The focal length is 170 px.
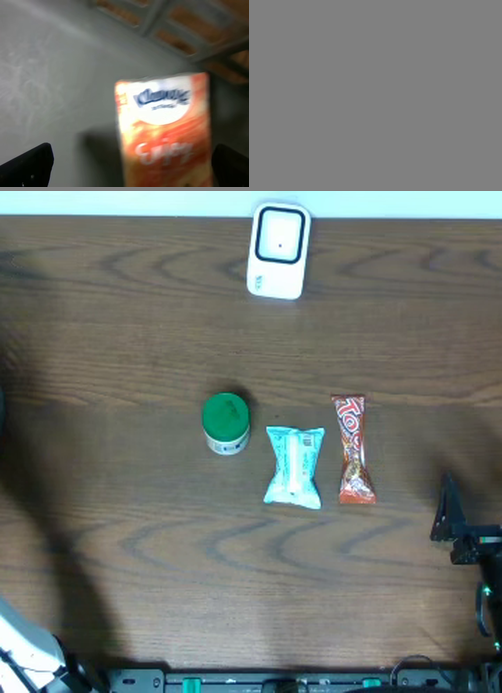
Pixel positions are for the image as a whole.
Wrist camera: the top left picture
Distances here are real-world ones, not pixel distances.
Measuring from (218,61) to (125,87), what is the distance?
0.060m

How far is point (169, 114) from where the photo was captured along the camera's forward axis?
0.091 meters

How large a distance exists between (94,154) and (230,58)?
0.108m

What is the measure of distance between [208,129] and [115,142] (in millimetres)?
64

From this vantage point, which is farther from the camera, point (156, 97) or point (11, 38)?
point (11, 38)

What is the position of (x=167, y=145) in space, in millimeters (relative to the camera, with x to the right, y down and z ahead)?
(24, 28, 92)

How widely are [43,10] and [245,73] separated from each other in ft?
0.451

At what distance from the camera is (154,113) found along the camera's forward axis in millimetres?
91

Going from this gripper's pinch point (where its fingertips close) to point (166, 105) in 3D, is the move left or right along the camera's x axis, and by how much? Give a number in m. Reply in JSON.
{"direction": "right", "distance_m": 0.020}

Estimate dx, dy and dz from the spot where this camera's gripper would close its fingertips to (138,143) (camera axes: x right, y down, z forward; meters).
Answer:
(0.005, -0.006, -0.003)

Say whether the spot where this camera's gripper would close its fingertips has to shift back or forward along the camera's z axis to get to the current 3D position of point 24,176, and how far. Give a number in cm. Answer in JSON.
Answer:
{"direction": "back", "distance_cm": 1.9}

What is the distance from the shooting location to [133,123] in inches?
3.63

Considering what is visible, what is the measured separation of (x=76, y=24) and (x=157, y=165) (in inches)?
4.16

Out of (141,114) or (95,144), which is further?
(95,144)

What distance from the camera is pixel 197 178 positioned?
3.75 inches

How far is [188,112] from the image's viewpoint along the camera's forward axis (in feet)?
0.303

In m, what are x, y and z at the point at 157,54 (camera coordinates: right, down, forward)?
(0.024, -0.028, 0.122)

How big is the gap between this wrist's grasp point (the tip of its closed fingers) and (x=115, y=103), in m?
0.040

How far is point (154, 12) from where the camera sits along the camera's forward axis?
0.270 ft

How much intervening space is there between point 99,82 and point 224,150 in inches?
3.44

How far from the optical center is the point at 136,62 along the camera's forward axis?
12.4cm

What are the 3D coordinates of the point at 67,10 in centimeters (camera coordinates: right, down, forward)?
(-3.9, -5.7, 11.6)

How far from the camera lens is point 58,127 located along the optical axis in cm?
11.9

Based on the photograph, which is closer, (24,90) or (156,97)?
(156,97)

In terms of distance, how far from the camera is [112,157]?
0.124 metres
